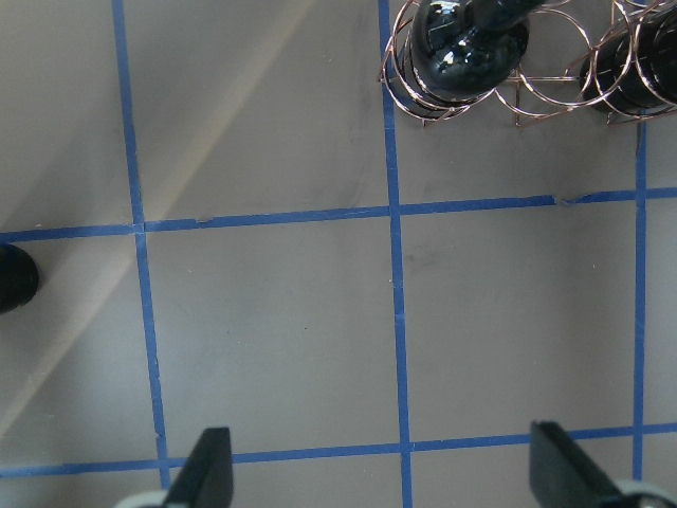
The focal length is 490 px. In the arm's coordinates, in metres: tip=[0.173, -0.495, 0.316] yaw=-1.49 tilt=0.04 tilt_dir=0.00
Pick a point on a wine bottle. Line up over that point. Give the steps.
Wine bottle: pixel (469, 42)
Going straight down, the gripper lands at: (353, 294)
Error right in the image ≈ 0.064 m
Error up in the image ≈ 0.171 m
Image right, in the arm's axes = (cos(yaw), sin(yaw)) = (cos(-1.49), sin(-1.49)) = (0.081, -0.997)
Image up, in the arm's axes = (-sin(yaw), cos(yaw)) = (0.997, 0.081)
Move = error right × image right + error up × image up = 0.064 × (0.081, -0.997) + 0.171 × (0.997, 0.081) = (0.176, -0.050) m
Goal = tip + move = (0.173, -0.495) + (0.176, -0.050) = (0.349, -0.545) m
Distance to move = √(0.176² + (-0.050)²) = 0.183 m
Already lined up (within 0.02 m)? 0.183 ≥ 0.02, so no
